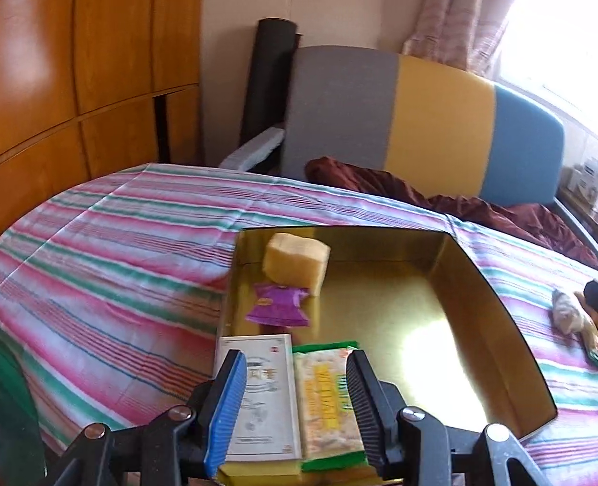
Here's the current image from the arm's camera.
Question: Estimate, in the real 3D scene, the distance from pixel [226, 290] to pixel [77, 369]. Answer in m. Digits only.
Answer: 0.181

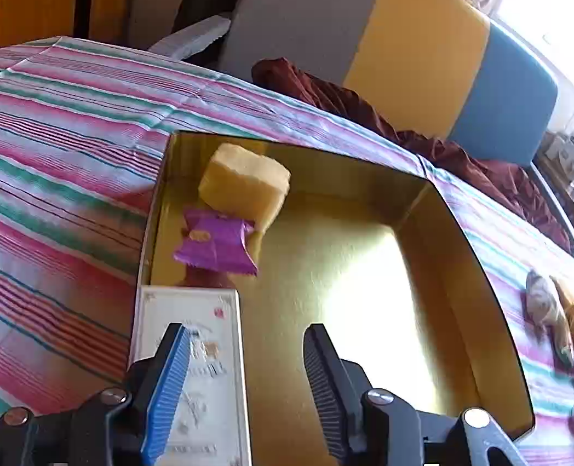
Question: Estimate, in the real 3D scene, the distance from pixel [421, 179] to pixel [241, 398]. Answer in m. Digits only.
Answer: 0.296

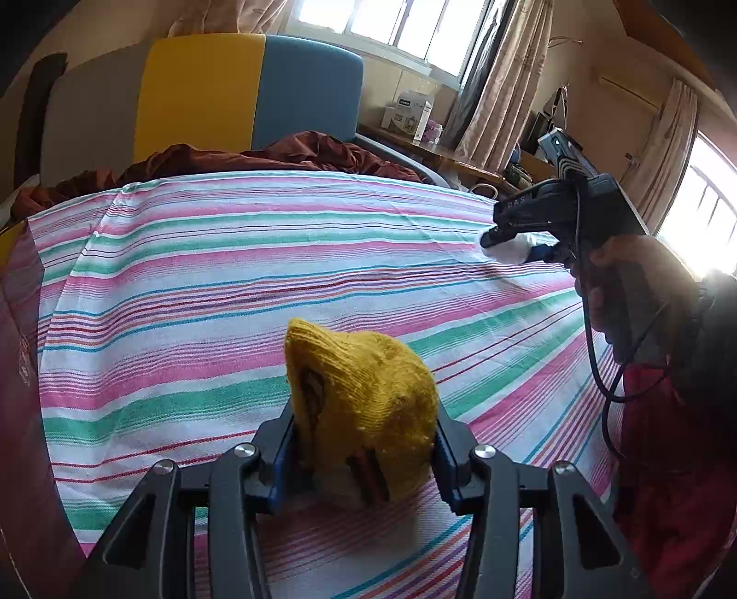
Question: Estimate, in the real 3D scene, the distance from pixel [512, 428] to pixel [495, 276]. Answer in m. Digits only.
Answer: 0.187

